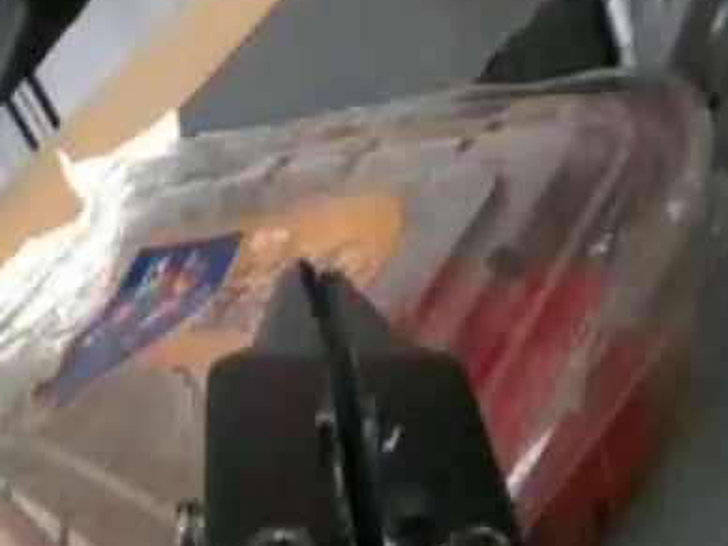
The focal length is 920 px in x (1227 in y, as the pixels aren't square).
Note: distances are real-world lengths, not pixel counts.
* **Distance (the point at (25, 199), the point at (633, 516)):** 19.5 inches
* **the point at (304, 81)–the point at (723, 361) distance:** 9.9 inches
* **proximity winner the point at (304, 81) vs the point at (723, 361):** the point at (723, 361)
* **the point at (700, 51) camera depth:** 6.2 inches
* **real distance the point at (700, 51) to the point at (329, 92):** 8.1 inches
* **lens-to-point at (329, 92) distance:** 13.8 inches
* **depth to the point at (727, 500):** 5.3 inches
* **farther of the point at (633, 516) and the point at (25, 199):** the point at (25, 199)
